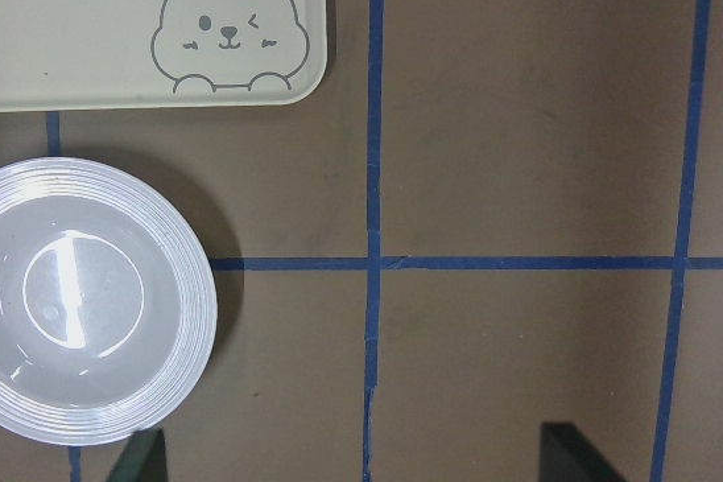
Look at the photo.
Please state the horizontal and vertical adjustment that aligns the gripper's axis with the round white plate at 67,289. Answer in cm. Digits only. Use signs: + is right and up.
[-19.9, -2.8]

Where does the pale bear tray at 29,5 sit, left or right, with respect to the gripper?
left

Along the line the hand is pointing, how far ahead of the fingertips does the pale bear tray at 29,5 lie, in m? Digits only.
0.305

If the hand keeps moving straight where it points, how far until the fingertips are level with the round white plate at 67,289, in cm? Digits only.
32.0

